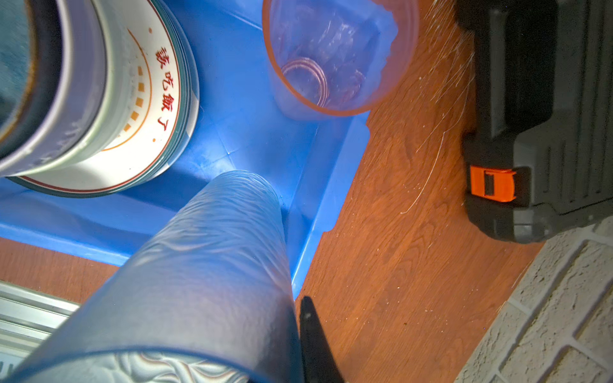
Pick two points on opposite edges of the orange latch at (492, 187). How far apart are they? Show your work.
Actual size ≈ 3.5 cm
Edge pixels: (491, 199), (494, 169)
Size in the image = √((494 - 491)² + (199 - 169)²) = 30 px
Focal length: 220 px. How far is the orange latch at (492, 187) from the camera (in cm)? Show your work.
Depth = focal length · actual size / size in the image = 220 · 3.5 / 30 = 25.7 cm
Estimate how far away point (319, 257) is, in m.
0.302
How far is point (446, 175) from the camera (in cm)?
29.9
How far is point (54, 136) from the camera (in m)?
0.120
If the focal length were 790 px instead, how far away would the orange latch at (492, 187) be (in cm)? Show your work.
Depth = focal length · actual size / size in the image = 790 · 3.5 / 30 = 92.2 cm
